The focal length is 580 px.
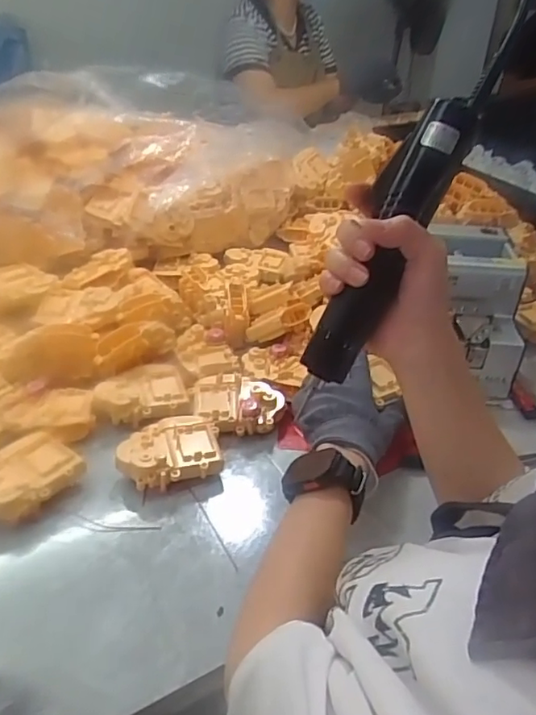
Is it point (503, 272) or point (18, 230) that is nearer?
point (503, 272)

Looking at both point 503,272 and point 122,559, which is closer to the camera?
point 122,559

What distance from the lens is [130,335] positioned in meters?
0.648

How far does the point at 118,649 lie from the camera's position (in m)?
0.427

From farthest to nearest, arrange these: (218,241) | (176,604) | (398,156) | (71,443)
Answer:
(218,241) → (71,443) → (176,604) → (398,156)

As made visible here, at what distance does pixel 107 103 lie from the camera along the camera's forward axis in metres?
0.902

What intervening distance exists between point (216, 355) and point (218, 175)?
354mm

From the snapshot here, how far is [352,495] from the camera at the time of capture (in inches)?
17.60

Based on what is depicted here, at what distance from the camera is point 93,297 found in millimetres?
702

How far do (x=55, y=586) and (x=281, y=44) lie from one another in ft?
5.043

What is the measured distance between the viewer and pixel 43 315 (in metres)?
0.689

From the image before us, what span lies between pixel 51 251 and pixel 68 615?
1.871 feet

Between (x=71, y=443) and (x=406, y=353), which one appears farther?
(x=71, y=443)

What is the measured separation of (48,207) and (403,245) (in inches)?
24.84

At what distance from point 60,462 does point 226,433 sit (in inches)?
6.64

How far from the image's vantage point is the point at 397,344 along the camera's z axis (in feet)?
1.283

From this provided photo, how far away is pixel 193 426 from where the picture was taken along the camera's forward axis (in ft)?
1.924

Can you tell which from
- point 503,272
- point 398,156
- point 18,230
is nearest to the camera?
point 398,156

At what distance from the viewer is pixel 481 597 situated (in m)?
0.214

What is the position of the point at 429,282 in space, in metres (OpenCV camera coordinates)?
(0.105, -0.049, 0.375)

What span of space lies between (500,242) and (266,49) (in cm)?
111.7

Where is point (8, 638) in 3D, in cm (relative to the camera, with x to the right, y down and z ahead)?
(-19.2, 20.9, 42.5)

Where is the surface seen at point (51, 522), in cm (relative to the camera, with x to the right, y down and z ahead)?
(-19.0, 14.5, 50.5)
